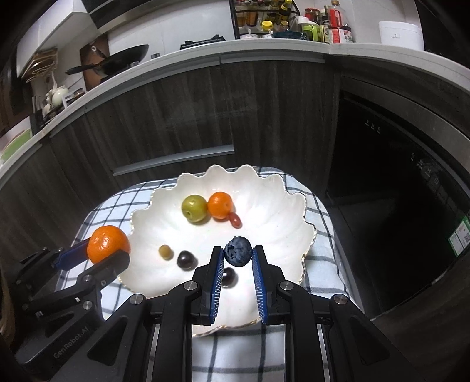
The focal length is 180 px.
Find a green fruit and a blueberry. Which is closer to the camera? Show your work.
Green fruit: at (194, 204), depth ≈ 29.8 cm
Blueberry: at (238, 251), depth ≈ 11.2 cm
Compare the depths: 11.2 < 29.8
Closer: blueberry
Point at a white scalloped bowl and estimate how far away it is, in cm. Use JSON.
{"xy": [271, 214], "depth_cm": 29.1}
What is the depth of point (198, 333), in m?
0.135
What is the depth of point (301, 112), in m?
0.568
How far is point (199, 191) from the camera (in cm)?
34.2
